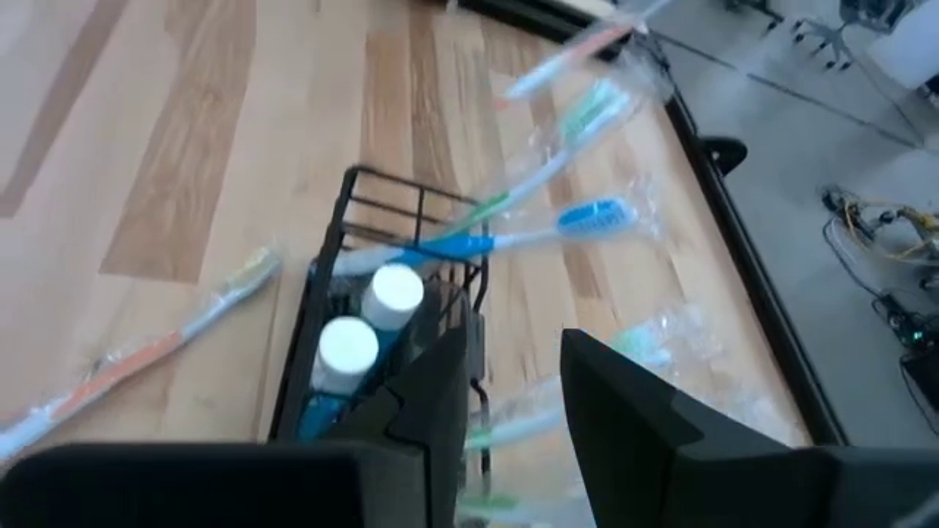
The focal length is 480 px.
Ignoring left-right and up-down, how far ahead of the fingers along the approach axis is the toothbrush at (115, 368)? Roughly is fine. 10 centimetres in the pointing direction.
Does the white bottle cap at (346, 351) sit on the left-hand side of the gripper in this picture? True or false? True
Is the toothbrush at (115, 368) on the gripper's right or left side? left
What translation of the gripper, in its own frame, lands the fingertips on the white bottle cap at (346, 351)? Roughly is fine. It's 6 centimetres left, 4 centimetres down and 6 centimetres forward.
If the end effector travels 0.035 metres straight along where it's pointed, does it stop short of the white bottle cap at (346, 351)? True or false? True
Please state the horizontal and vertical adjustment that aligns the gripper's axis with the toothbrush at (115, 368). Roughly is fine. The alignment correction needed for the toothbrush at (115, 368) in the gripper's own frame is 18 centimetres left and 7 centimetres down.
